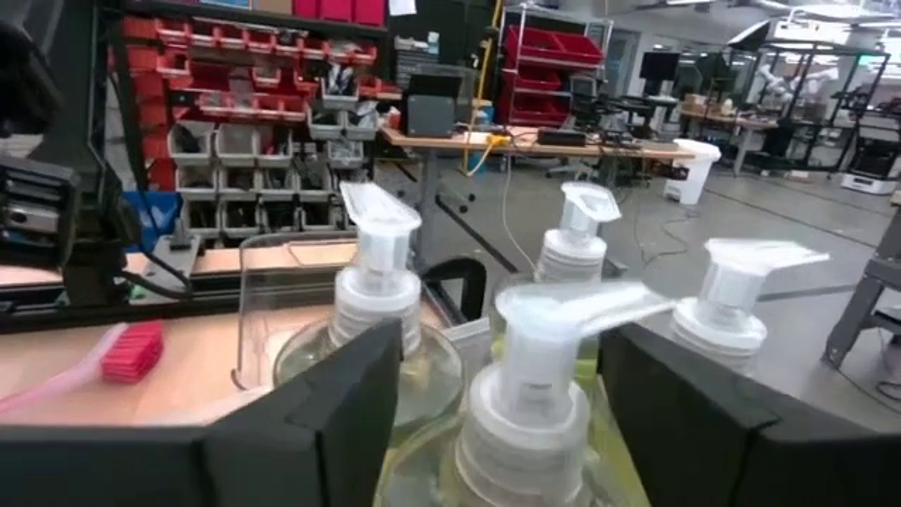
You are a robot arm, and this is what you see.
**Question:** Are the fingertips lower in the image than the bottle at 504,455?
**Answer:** No.

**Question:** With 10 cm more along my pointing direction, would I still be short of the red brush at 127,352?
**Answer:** Yes.

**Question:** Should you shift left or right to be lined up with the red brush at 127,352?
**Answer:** left

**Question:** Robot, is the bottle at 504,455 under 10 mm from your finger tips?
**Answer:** No.

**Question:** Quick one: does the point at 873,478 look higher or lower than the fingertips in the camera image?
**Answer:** Lower.

